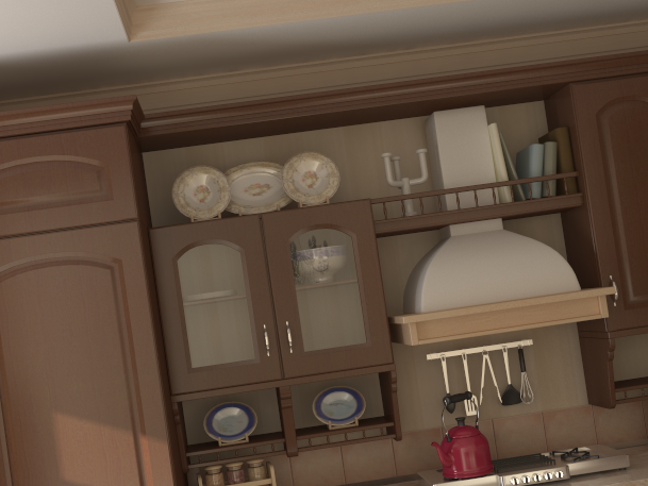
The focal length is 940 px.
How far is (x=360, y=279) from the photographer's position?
11.1 feet

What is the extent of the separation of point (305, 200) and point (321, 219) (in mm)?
123

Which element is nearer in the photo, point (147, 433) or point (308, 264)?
point (147, 433)

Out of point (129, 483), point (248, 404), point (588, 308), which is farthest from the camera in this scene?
point (248, 404)

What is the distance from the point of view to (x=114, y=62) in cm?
330

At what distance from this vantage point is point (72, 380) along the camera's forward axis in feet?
9.77

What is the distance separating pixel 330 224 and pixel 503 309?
2.23 feet

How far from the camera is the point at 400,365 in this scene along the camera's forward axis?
3693 millimetres

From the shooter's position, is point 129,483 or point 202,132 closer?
point 129,483

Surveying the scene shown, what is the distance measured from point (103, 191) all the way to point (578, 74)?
177 cm

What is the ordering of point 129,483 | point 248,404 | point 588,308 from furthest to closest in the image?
1. point 248,404
2. point 588,308
3. point 129,483

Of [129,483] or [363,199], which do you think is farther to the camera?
[363,199]

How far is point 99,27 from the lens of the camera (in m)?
2.90

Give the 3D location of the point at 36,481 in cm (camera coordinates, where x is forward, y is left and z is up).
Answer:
(294, 92, -76)

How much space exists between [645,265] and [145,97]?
6.50ft

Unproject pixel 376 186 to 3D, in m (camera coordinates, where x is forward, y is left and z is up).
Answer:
(3.74, -0.20, 0.22)

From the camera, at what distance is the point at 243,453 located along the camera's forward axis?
3603 millimetres

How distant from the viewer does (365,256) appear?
11.2 ft

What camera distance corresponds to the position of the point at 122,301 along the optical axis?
302 centimetres

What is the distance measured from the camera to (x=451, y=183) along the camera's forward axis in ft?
11.8

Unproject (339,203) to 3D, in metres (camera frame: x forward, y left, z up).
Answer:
(3.41, -0.06, 0.14)

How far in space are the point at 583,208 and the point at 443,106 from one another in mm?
649

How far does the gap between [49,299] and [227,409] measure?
85cm
